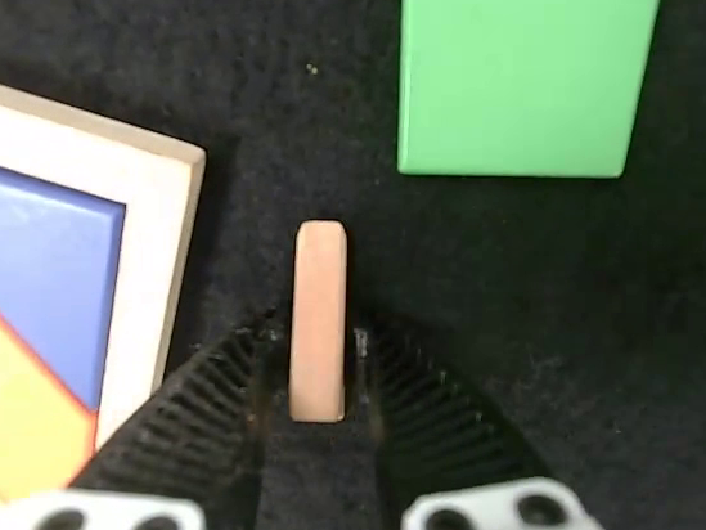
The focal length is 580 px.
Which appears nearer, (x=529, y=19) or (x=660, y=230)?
(x=529, y=19)

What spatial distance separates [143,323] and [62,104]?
41 mm

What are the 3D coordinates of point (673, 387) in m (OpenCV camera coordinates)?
(0.068, 0.026, 0.126)

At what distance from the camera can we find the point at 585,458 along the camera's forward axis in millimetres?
136

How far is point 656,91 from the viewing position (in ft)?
0.32

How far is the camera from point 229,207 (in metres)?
0.11

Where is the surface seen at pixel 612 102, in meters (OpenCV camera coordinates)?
(0.039, -0.025, 0.088)

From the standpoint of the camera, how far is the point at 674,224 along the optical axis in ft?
0.35

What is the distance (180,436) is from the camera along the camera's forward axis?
0.09 m

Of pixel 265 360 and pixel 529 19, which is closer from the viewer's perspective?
pixel 529 19

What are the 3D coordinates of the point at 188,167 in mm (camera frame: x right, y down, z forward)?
(-27, -16, 94)

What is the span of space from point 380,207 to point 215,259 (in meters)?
0.03

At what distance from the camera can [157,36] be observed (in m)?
0.10

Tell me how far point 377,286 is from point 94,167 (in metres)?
0.06

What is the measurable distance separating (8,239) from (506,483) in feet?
0.29

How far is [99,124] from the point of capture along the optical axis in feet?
0.32

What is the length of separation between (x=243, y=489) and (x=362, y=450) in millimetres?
54

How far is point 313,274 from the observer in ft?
0.35

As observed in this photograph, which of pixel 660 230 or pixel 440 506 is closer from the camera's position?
pixel 440 506

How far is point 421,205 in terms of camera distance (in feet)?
0.35

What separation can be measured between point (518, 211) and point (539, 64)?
0.098 feet
